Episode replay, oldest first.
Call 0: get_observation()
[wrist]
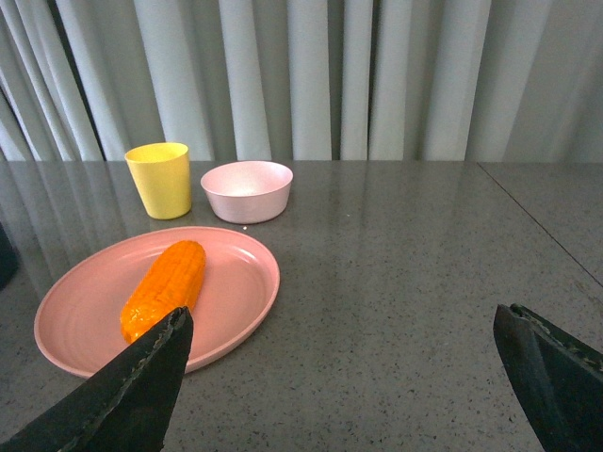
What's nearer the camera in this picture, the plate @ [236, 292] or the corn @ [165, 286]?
the corn
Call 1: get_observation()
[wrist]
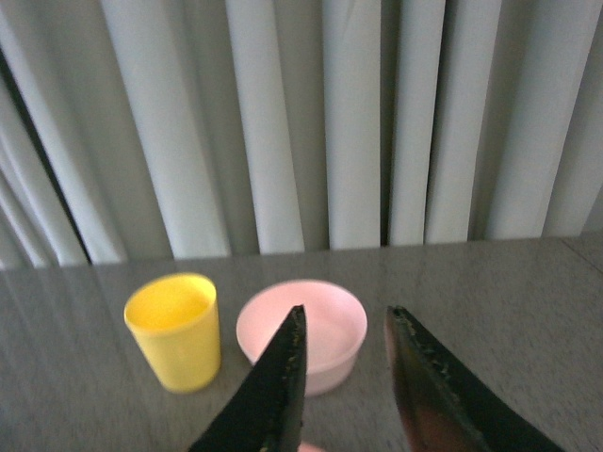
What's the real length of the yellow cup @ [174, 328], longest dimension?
0.111 metres
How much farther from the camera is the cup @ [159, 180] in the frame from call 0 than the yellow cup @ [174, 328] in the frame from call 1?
0.161 metres
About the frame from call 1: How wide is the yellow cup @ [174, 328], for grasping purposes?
0.071 metres
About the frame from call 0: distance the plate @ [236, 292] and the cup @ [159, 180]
0.195 metres
